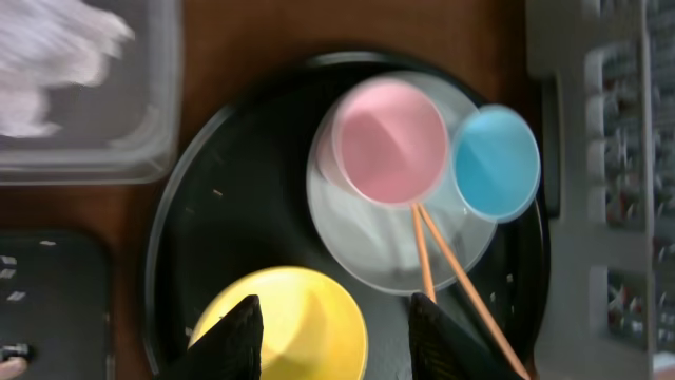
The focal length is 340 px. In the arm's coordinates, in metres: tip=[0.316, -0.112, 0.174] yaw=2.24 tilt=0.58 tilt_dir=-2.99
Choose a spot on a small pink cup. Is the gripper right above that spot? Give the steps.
Small pink cup: at (383, 149)
Going straight down, the gripper lands at: (264, 240)
Gap right in the image ≈ 0.077 m
Gap up in the image ≈ 0.069 m
Image right, in the arm's axes = (cos(yaw), sin(yaw)) = (cos(2.24), sin(2.24)) = (-0.620, 0.784)
Image up, in the arm's axes = (-sin(yaw), cos(yaw)) = (-0.784, -0.620)
Move = gap right × image right + gap up × image up = 0.077 × (-0.620, 0.784) + 0.069 × (-0.784, -0.620) = (-0.102, 0.018) m
Goal = tip + move = (0.316, -0.112) + (-0.102, 0.018) = (0.214, -0.094) m
Length of the move = √((-0.102)² + 0.018²) = 0.104 m
Lined up (within 0.02 m)? 0.104 ≥ 0.02, so no
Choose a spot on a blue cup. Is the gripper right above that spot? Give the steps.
Blue cup: at (496, 151)
Going straight down, the gripper lands at: (264, 240)
Gap right in the image ≈ 0.161 m
Gap up in the image ≈ 0.070 m
Image right, in the arm's axes = (cos(yaw), sin(yaw)) = (cos(2.24), sin(2.24)) = (-0.620, 0.784)
Image up, in the arm's axes = (-sin(yaw), cos(yaw)) = (-0.784, -0.620)
Move = gap right × image right + gap up × image up = 0.161 × (-0.620, 0.784) + 0.070 × (-0.784, -0.620) = (-0.155, 0.083) m
Goal = tip + move = (0.316, -0.112) + (-0.155, 0.083) = (0.161, -0.029) m
Length of the move = √((-0.155)² + 0.083²) = 0.176 m
Lined up (within 0.02 m)? 0.176 ≥ 0.02, so no
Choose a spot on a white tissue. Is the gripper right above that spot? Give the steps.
White tissue: at (61, 36)
Going straight down, the gripper lands at: (264, 240)
Gap right in the image ≈ -0.124 m
Gap up in the image ≈ 0.125 m
Image right, in the arm's axes = (cos(yaw), sin(yaw)) = (cos(2.24), sin(2.24)) = (-0.620, 0.784)
Image up, in the arm's axes = (-sin(yaw), cos(yaw)) = (-0.784, -0.620)
Move = gap right × image right + gap up × image up = -0.124 × (-0.620, 0.784) + 0.125 × (-0.784, -0.620) = (-0.021, -0.175) m
Goal = tip + move = (0.316, -0.112) + (-0.021, -0.175) = (0.295, -0.287) m
Length of the move = √((-0.021)² + (-0.175)²) = 0.176 m
Lined up (within 0.02 m)? 0.176 ≥ 0.02, so no
